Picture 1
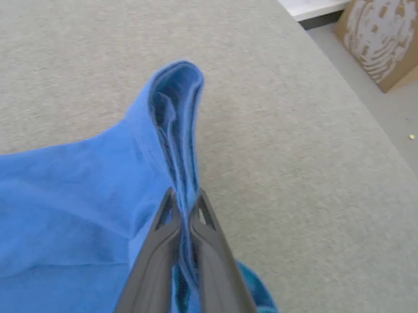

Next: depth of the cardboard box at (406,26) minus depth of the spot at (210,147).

37.8 centimeters

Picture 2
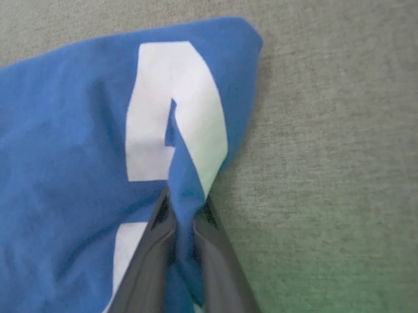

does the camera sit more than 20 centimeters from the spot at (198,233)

no

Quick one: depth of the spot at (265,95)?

10.5 centimeters

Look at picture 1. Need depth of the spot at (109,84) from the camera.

18.9 centimeters

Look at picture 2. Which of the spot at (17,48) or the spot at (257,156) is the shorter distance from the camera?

the spot at (257,156)

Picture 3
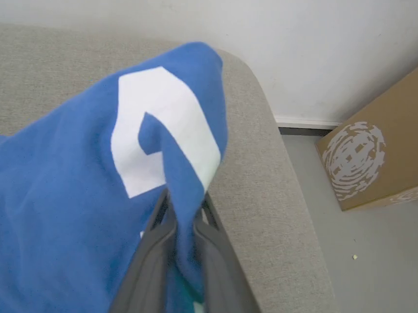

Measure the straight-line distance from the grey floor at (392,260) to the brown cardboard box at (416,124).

41.5 centimeters

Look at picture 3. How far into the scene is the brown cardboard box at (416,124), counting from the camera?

56.3 centimeters

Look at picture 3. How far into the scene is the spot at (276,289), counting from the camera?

22.3 centimeters

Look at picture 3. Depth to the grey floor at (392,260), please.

72.9 centimeters

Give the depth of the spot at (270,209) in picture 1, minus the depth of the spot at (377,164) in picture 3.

-48.5 centimeters

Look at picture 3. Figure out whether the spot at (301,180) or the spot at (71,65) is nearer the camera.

the spot at (71,65)

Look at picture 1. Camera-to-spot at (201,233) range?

7.5 centimeters

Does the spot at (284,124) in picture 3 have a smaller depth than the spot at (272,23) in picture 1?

no

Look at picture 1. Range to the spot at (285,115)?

19.8 centimeters

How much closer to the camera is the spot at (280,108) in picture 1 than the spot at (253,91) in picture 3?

16.4 centimeters

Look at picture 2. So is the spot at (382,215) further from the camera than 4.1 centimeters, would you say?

yes

